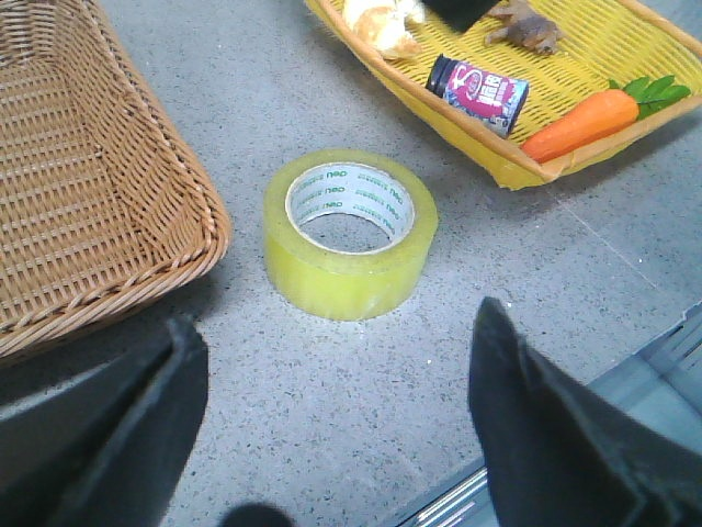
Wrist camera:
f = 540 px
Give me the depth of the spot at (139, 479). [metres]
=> 0.085
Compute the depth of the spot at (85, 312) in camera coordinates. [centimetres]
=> 24.9
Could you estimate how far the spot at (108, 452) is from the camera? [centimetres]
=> 7.5
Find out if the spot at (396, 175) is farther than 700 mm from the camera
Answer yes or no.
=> No
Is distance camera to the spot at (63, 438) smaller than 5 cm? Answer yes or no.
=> No
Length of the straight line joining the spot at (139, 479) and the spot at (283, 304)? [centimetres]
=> 25.8
